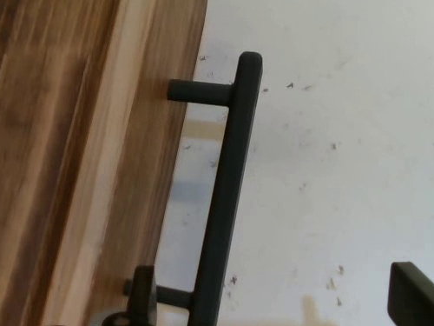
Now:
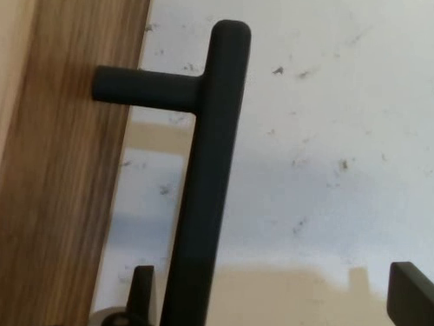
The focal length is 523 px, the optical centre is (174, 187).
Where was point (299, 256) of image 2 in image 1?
[303, 206]
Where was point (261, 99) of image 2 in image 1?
[279, 104]
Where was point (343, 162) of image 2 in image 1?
[333, 144]
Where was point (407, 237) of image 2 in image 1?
[375, 193]
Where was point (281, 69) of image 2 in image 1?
[292, 84]
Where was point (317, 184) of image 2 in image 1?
[315, 159]
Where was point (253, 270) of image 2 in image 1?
[272, 216]
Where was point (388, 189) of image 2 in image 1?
[363, 161]
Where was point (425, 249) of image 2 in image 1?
[387, 200]
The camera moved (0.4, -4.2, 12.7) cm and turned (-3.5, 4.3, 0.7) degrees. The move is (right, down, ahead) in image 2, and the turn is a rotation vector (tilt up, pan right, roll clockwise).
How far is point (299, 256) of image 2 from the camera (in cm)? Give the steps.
Match in image 1: (303, 206)
Lens distortion: small
Without the rotation = (303, 206) rotated by (3.5, -4.3, -0.7) degrees = (262, 173)
Shift in y = 173 − 256 = -83 px
Pixels from centre = 173 − 187 = -14 px
Depth = (focal length × move down − pixels from centre × move ahead) ÷ shift = (523 × (-4.2) − (-14) × 12.7) ÷ (-83) = (-2196.6 − (-177.8)) ÷ (-83) = -2018.8 ÷ (-83) = 24.3 cm
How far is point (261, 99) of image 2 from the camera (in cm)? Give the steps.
Match in image 1: (279, 104)
Lens distortion: small
Without the rotation = (279, 104) rotated by (3.5, -4.3, -0.7) degrees = (238, 71)
Shift in y = 71 − 99 = -28 px
Pixels from centre = 71 − 187 = -116 px
Depth = (focal length × move down − pixels from centre × move ahead) ÷ shift = (523 × (-4.2) − (-116) × 12.7) ÷ (-28) = (-2196.6 − (-1473.2)) ÷ (-28) = -723.4 ÷ (-28) = 25.8 cm
